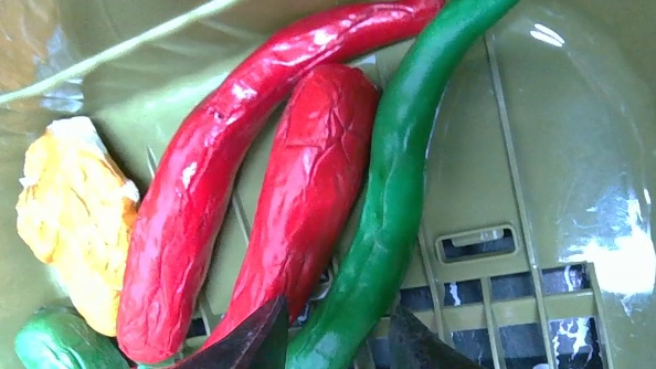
the long green pepper left-right offset - 0.4 cm left
